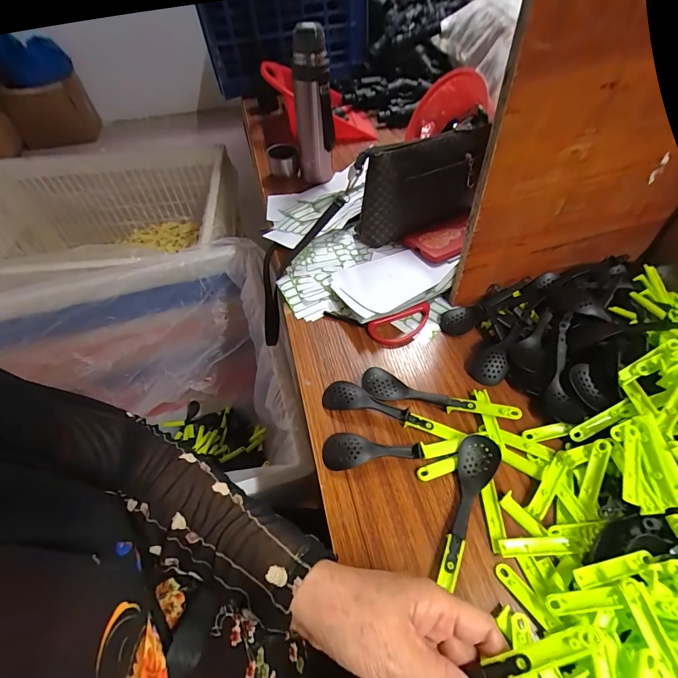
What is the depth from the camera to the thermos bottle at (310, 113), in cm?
66.9
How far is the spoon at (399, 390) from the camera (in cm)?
42.0
